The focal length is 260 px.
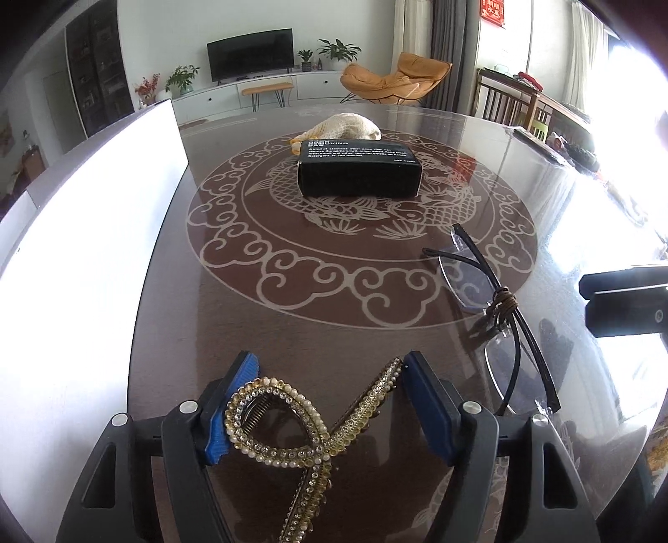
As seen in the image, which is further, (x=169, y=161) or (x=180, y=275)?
(x=169, y=161)

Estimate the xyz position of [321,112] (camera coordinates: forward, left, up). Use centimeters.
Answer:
(40.5, 1.2, 33.8)

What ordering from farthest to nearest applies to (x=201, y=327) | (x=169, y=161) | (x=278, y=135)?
(x=278, y=135) > (x=169, y=161) > (x=201, y=327)

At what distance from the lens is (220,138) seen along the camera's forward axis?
342 mm

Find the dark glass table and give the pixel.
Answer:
(334, 267)

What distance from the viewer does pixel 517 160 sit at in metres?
0.32

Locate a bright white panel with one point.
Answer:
(83, 250)

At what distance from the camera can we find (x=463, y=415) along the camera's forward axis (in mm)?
71

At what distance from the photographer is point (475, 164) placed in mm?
277

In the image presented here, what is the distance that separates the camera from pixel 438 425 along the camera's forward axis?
0.242 feet

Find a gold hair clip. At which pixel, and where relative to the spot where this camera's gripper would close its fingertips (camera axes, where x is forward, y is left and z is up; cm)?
[292, 422], offset (-2.2, 1.6, -2.7)

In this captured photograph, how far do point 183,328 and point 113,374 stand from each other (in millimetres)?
55

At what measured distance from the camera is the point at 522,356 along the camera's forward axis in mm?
122

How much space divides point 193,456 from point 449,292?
0.517 ft

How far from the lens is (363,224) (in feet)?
0.62

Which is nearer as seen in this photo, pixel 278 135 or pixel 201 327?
pixel 201 327

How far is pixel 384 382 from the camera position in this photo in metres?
0.11

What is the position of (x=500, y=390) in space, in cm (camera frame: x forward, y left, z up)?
(11.1, -9.6, -5.6)

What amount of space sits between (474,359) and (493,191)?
0.707 feet

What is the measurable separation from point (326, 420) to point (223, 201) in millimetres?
203

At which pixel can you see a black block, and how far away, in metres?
[359,177], 0.196 metres
